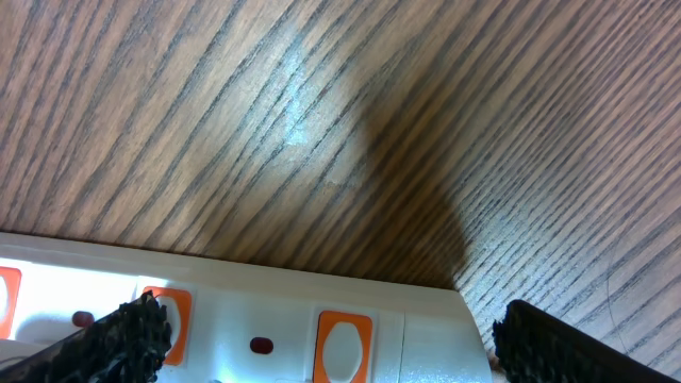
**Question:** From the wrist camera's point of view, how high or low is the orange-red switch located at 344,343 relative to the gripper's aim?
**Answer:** Target offset 0.4 inches down.

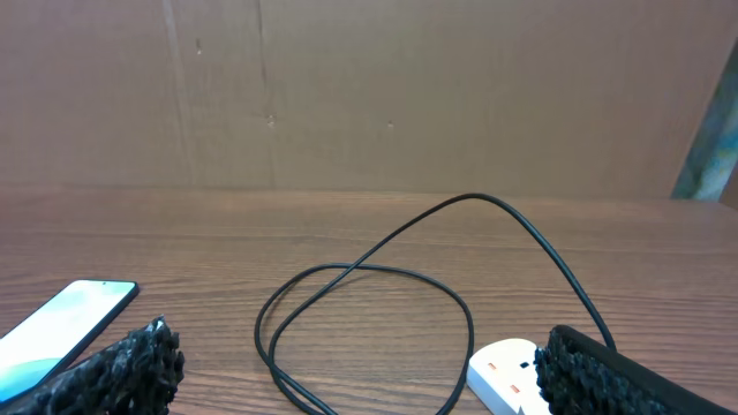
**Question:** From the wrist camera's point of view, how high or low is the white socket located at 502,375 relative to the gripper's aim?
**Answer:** Target offset 6.2 inches down.

